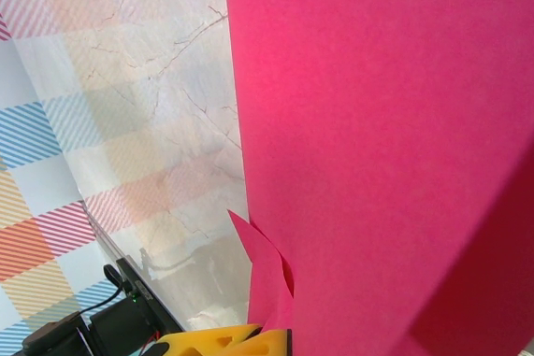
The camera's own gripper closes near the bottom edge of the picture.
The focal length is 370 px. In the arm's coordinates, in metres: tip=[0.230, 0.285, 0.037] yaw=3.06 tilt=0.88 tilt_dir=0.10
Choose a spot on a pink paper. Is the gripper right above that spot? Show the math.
Pink paper: at (267, 289)
Where the gripper would land: (365, 294)
Error right in the image: about -0.043 m
Error up in the image: about -0.028 m
Image right, in the arm's axes = (cos(yaw), sin(yaw)) = (cos(3.06), sin(3.06)) = (-0.997, 0.082)
Image up, in the arm's axes = (-sin(yaw), cos(yaw)) = (-0.082, -0.997)
Move = error right * image right + error up * image up = -0.043 * (-0.997, 0.082) + (-0.028) * (-0.082, -0.997) = (0.045, 0.024) m
New position = tip + move = (0.230, 0.285) + (0.045, 0.024) = (0.275, 0.309) m
Distance to move = sqrt(0.045^2 + 0.024^2) = 0.051 m
Lined up (within 0.02 m)? 0.051 >= 0.02, so no
